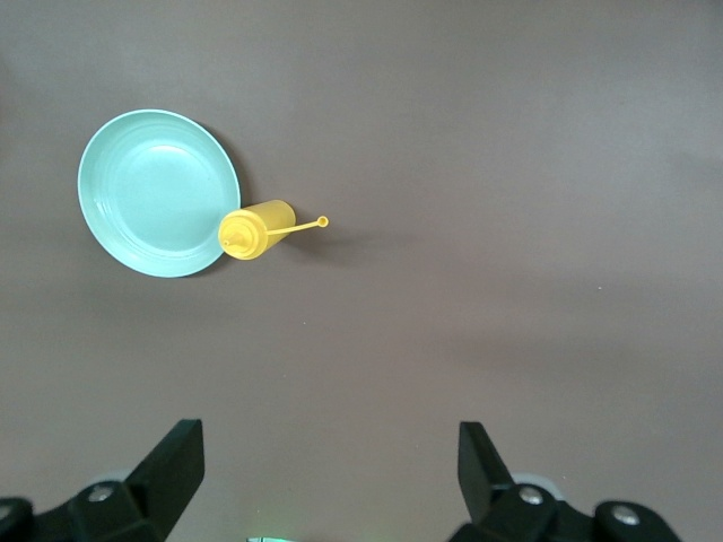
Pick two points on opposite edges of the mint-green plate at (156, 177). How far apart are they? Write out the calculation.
Real size ≈ 19.8 cm
Edge pixels: (128, 266), (186, 117)
Size in the image = √((186 − 128)² + (266 − 117)²) = 160 px
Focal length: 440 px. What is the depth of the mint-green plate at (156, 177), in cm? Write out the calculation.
Distance from the camera = focal length × real size / size in the image = 440 × 19.8 / 160 = 54.5 cm
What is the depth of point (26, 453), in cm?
64.8
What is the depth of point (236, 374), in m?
0.60
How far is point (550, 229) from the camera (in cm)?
53.2
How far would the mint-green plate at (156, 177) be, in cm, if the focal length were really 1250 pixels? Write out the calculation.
Distance from the camera = focal length × real size / size in the image = 1250 × 19.8 / 160 = 154.7 cm
